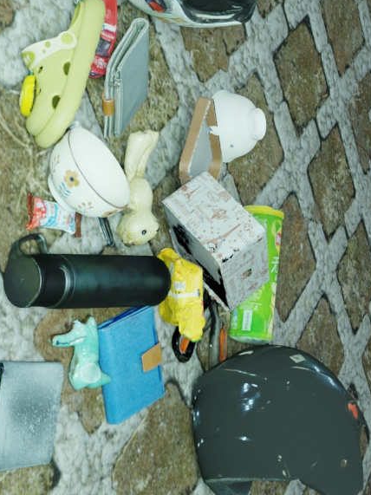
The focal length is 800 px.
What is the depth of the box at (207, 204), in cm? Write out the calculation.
Edge pixels: (197, 100), (253, 292)
Physical size ≈ 28.2 cm
Size in pixels = √((253 − 197)² + (292 − 100)²) = 200 px
Depth = focal length × physical size / size in pixels = 800 × 28.2 / 200 = 112.8 cm
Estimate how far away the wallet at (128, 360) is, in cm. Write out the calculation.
Edge pixels: (122, 312), (135, 413)
Physical size ≈ 13.5 cm
Size in pixels = √((135 − 122)² + (413 − 312)²) = 102 px
Depth = focal length × physical size / size in pixels = 800 × 13.5 / 102 = 105.9 cm
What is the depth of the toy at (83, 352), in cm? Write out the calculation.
Edge pixels: (73, 320), (95, 388)
Physical size ≈ 8.7 cm
Size in pixels = √((95 − 73)² + (388 − 320)²) = 71 px
Depth = focal length × physical size / size in pixels = 800 × 8.7 / 71 = 98.0 cm
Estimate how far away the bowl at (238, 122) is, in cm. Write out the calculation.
Edge pixels: (226, 90), (226, 162)
Physical size ≈ 11.6 cm
Size in pixels = 162 − 90 = 72 px
Depth = focal length × physical size / size in pixels = 800 × 11.6 / 72 = 128.9 cm
